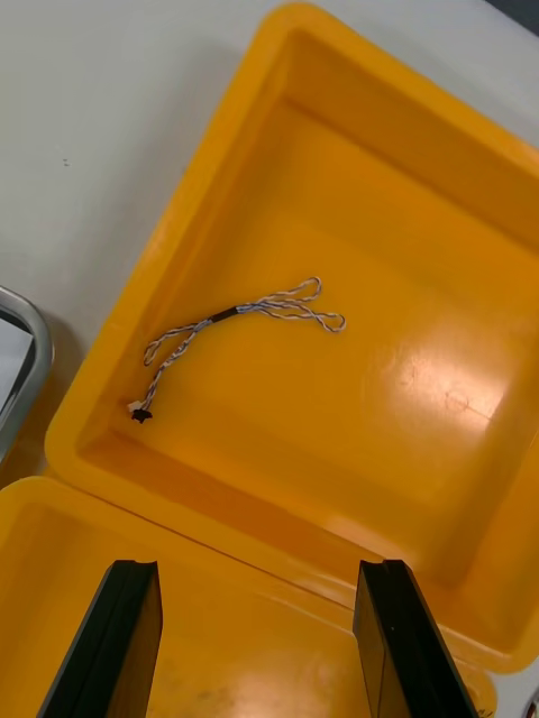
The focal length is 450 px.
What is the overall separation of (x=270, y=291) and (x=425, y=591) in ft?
0.823

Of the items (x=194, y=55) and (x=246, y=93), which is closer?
(x=246, y=93)

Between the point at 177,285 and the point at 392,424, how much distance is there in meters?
0.189

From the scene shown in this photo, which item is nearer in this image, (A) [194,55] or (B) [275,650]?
(A) [194,55]

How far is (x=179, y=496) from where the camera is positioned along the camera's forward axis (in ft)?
0.879

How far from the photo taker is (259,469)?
32.6 centimetres

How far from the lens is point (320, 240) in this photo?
32.1 cm

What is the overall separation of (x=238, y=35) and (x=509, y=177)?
210 millimetres

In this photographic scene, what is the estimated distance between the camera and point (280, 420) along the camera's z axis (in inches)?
12.80

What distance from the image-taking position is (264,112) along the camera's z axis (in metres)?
0.293

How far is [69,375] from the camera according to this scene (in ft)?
1.011

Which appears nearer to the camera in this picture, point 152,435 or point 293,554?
point 293,554

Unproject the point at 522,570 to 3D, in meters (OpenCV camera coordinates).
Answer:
(0.191, 0.154, 0.319)

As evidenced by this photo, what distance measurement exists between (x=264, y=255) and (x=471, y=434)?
212 millimetres

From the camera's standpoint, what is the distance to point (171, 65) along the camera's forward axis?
0.305 m

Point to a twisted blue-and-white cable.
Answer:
(228, 314)

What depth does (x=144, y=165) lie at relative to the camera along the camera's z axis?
0.307 meters

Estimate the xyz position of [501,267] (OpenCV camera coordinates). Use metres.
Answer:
(0.186, -0.070, 0.340)
